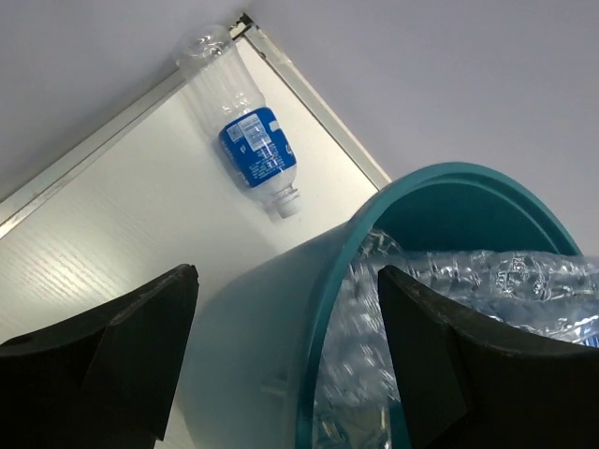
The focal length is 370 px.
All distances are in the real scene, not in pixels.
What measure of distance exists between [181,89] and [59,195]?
16.8 cm

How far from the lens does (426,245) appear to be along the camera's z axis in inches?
10.42

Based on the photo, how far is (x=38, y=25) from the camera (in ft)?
0.628

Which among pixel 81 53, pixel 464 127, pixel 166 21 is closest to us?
pixel 81 53

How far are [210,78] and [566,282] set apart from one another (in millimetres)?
364

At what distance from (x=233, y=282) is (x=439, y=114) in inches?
12.40

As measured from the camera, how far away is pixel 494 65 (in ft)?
1.215

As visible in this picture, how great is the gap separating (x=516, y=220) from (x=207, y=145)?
0.307 m

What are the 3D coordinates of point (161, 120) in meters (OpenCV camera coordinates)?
(-0.146, -0.114, 0.378)

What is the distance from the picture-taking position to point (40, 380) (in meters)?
0.060

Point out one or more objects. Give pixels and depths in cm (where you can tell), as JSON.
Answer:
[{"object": "tabletop", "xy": [123, 235], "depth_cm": 33.7}, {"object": "bin", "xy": [421, 187]}, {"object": "capless blue-labelled bottle", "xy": [255, 154], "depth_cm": 37.4}]

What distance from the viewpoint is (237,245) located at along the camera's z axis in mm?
398

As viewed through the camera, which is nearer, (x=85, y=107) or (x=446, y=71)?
(x=85, y=107)

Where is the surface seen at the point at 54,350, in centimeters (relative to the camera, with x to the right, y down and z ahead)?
(-4.4, 2.2, 6.5)

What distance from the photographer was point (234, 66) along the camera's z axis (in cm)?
38.8

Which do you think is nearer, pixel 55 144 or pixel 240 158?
pixel 55 144

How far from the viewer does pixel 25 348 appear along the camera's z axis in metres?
0.065

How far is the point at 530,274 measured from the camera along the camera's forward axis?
208mm
